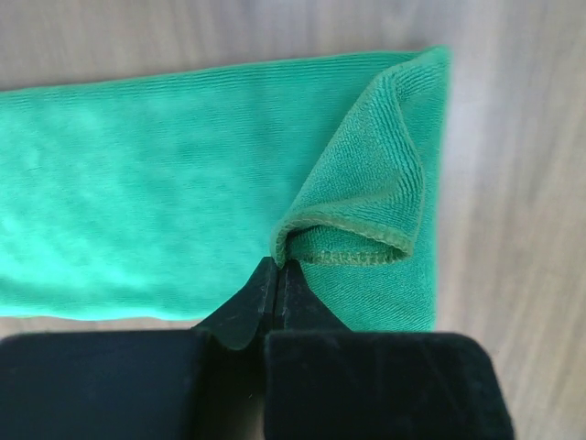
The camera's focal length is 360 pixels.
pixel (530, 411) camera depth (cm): 25.9
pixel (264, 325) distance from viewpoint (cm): 8.0
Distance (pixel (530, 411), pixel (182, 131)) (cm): 30.4
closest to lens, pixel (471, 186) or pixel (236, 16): pixel (236, 16)
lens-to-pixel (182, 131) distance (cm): 18.1
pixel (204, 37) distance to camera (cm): 16.5
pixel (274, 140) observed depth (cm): 18.0
